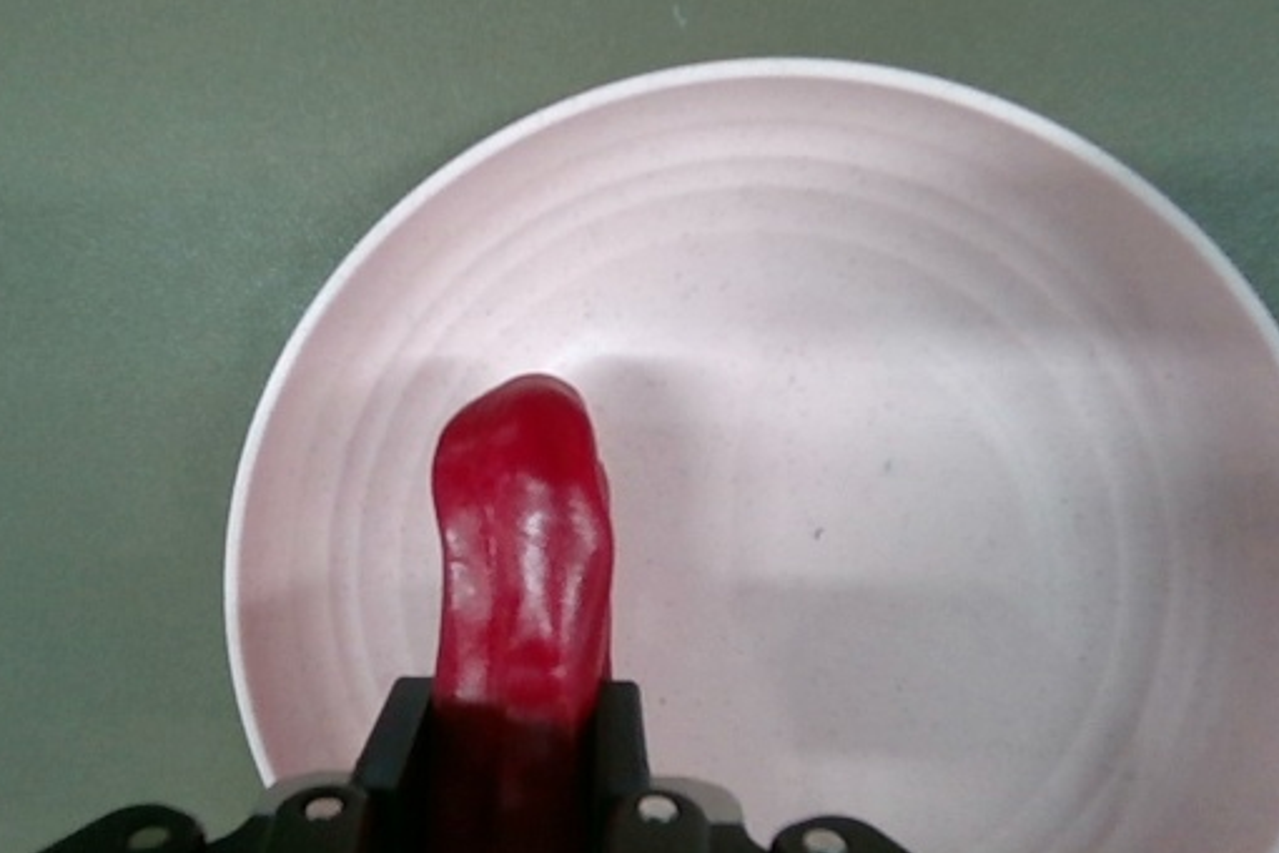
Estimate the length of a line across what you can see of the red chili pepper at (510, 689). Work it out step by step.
True span: about 2.3 cm
Edges: (434, 684), (595, 695)
Span in the image = sqrt((595 - 434)^2 + (695 - 684)^2) = 161 px
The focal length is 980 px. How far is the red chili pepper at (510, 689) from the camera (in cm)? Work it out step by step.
Depth = focal length * true span / span in the image = 980 * 2.3 / 161 = 14.0 cm
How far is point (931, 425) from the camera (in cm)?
18.6
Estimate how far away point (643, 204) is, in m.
0.18
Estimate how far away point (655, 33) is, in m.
0.19
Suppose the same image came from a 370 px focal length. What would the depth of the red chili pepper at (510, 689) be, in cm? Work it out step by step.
Depth = focal length * true span / span in the image = 370 * 2.3 / 161 = 5.3 cm
